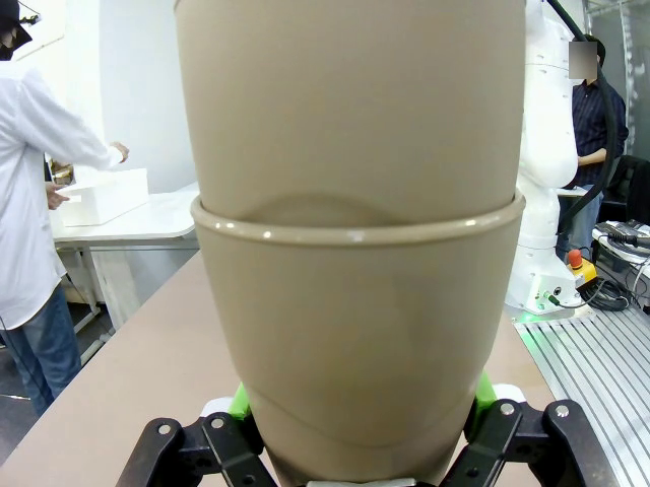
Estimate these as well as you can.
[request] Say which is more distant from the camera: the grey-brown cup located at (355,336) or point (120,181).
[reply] I'd go with point (120,181).
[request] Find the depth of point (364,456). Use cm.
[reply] 8 centimeters.
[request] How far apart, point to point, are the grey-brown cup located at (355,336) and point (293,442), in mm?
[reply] Just about 43 millimeters.
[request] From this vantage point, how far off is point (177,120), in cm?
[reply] Maybe 240 centimeters.
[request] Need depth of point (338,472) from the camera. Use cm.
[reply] Roughly 9 centimeters.
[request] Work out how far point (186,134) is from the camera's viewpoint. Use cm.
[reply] It's about 256 centimeters away.
